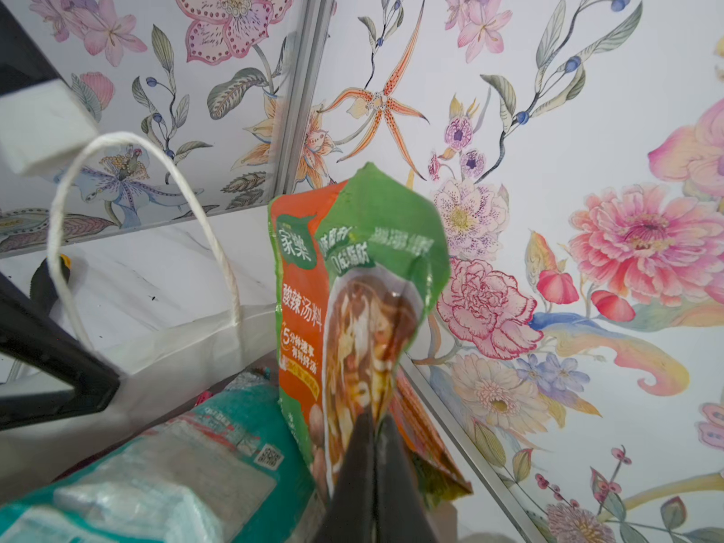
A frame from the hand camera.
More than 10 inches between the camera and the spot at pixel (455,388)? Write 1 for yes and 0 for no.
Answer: 1
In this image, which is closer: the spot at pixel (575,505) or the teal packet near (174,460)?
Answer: The closer one is the teal packet near (174,460).
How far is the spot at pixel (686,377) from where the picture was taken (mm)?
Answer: I'd estimate 287 millimetres.
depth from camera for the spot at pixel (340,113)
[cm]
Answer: Looks like 50 centimetres.
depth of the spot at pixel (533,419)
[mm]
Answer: Looks like 414 millimetres.
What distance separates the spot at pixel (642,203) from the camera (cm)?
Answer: That's 27 centimetres.
